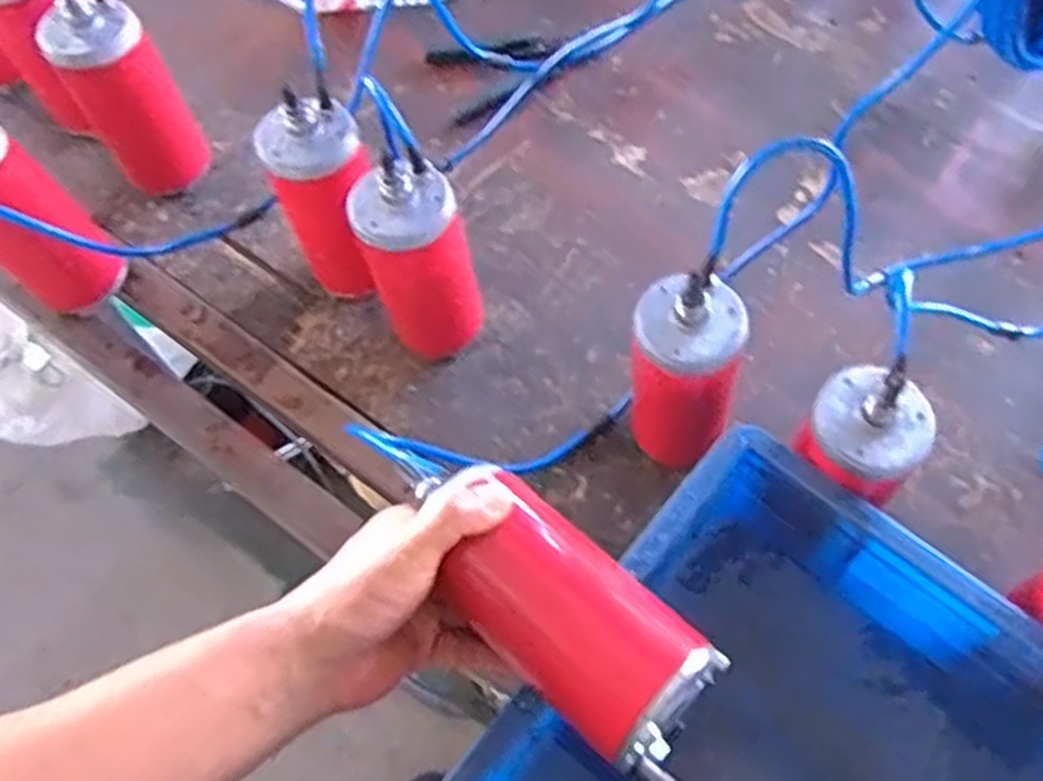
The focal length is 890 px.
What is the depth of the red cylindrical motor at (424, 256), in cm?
70.4
